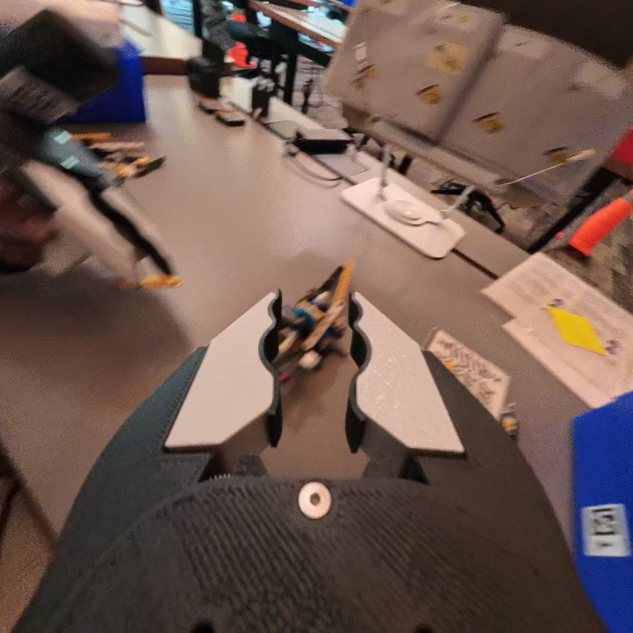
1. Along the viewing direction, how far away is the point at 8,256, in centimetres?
21.0 cm
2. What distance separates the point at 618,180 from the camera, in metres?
1.242 m
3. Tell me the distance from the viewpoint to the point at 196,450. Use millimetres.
62 mm
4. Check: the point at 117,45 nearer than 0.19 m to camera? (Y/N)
N
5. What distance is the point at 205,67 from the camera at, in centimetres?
59.8 cm
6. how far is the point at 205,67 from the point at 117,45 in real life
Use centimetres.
25.5 cm
